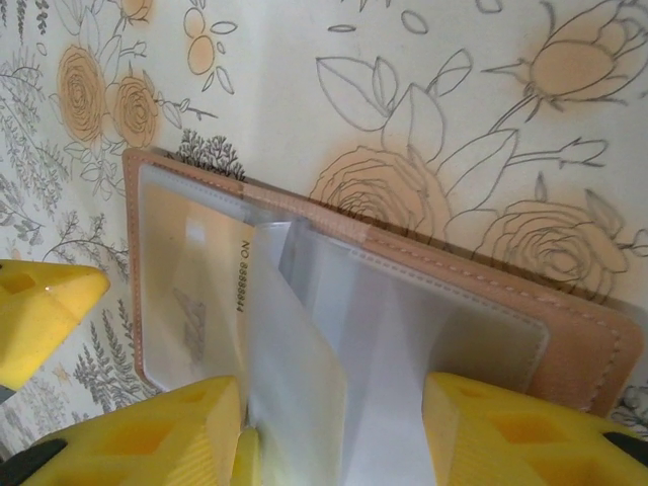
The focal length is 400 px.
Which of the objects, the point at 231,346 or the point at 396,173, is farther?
the point at 231,346

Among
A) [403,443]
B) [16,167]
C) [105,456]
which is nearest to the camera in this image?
[105,456]

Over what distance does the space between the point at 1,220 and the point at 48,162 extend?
8.9 centimetres

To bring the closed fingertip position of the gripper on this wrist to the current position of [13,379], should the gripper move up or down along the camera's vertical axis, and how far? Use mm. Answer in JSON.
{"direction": "down", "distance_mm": 22}

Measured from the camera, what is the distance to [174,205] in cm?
13.7

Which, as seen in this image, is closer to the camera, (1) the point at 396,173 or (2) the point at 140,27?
(1) the point at 396,173

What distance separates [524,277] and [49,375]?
29.7cm

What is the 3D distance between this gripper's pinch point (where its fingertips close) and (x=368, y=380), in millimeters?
21

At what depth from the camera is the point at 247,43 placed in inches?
4.49

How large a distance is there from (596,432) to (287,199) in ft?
0.290

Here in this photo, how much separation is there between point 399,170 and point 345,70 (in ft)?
0.095

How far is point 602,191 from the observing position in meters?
0.074

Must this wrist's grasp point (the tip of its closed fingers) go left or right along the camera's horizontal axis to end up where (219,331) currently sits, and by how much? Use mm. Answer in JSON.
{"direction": "left", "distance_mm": 39}

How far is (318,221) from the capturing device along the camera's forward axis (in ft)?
0.365

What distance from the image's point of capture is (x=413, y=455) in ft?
0.354

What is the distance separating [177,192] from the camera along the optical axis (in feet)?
0.443

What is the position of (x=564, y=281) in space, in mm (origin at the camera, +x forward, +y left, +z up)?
(81, -49, -8)

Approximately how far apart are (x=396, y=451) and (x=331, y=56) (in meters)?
0.108

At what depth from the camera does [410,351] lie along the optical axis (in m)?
0.102

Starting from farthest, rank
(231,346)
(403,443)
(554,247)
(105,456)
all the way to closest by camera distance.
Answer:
(231,346) > (403,443) > (554,247) > (105,456)

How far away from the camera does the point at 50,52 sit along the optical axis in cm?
17.7

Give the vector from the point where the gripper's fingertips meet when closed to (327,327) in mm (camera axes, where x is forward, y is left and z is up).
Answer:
(22, 1, 11)

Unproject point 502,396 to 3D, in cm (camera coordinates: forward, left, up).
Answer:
(7.6, -3.4, -3.0)

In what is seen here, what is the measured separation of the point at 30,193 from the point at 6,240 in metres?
0.061

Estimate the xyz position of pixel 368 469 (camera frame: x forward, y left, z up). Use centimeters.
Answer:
(11.9, -1.2, -6.9)

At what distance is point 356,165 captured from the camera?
0.102 m

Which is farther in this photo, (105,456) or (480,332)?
(480,332)
